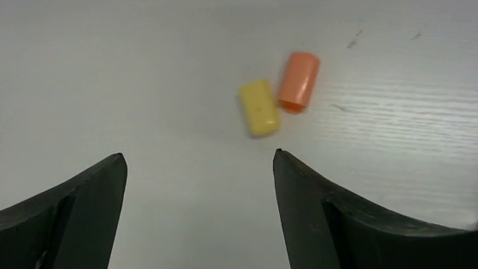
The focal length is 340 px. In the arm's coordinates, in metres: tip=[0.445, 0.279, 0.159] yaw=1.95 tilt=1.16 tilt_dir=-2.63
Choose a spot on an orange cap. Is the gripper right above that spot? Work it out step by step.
Orange cap: pixel (301, 68)
Where the gripper would land: (255, 181)
Gap right in the picture: about 0.043 m
Gap up in the picture: about 0.079 m
Picture right, in the arm's axes = (cos(yaw), sin(yaw)) = (cos(1.95), sin(1.95)) = (-0.370, 0.929)
Picture up, in the arm's axes = (-sin(yaw), cos(yaw)) = (-0.929, -0.370)
Move = gap right * picture right + gap up * picture up = 0.043 * (-0.370, 0.929) + 0.079 * (-0.929, -0.370) = (-0.089, 0.011) m
Goal = tip + move = (0.445, 0.279) + (-0.089, 0.011) = (0.356, 0.290) m
Distance to move = sqrt((-0.089)^2 + 0.011^2) = 0.090 m
Lined up (within 0.02 m)? 0.090 >= 0.02, so no
